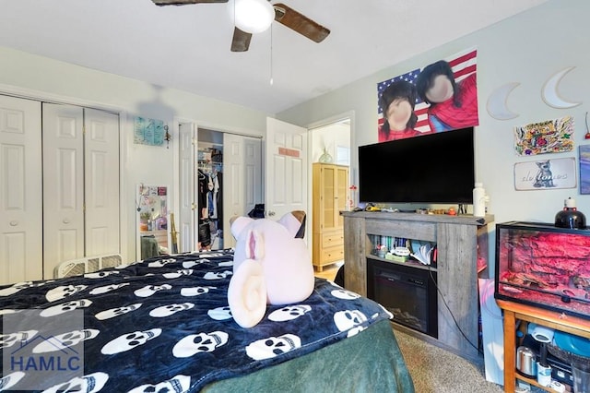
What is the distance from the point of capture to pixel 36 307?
110 cm

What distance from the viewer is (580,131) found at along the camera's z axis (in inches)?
64.2

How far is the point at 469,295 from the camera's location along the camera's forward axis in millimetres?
1808

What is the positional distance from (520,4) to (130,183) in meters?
3.77

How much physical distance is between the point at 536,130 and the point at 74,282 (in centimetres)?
303

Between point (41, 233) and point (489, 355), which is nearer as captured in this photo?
point (489, 355)

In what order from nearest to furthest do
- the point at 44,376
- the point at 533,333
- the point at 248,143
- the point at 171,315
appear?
the point at 44,376 → the point at 171,315 → the point at 533,333 → the point at 248,143

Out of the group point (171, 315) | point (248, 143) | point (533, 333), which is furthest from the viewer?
point (248, 143)

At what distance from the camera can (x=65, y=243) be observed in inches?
101

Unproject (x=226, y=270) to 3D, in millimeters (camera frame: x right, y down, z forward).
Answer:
(-427, 462, 1614)

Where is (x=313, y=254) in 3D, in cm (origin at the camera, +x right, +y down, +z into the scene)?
(30, 91, 409)

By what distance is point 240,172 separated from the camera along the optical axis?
400 cm

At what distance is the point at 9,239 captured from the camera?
230cm

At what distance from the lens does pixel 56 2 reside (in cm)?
173

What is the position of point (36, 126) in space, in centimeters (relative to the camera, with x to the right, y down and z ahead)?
(-242, -65, 243)

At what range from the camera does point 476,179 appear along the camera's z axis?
2064mm

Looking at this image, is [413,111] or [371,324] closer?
[371,324]

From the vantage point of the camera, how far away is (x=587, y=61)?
5.29 feet

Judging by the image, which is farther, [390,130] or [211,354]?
[390,130]

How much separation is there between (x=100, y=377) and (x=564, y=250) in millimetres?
2260

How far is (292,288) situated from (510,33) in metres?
2.38

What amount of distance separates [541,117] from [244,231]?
2.12 metres

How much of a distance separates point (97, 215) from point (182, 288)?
208 centimetres
